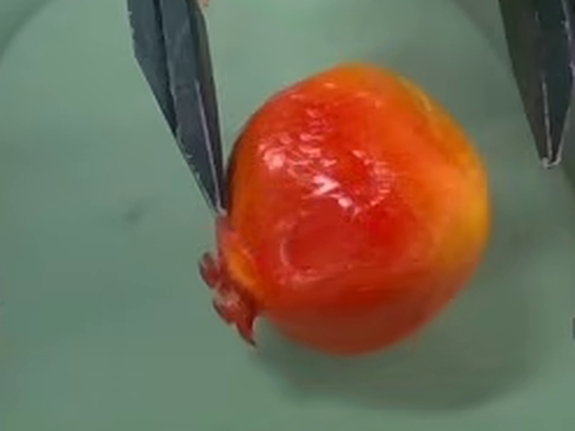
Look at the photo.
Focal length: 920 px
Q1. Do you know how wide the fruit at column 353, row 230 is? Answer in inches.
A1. 2.3

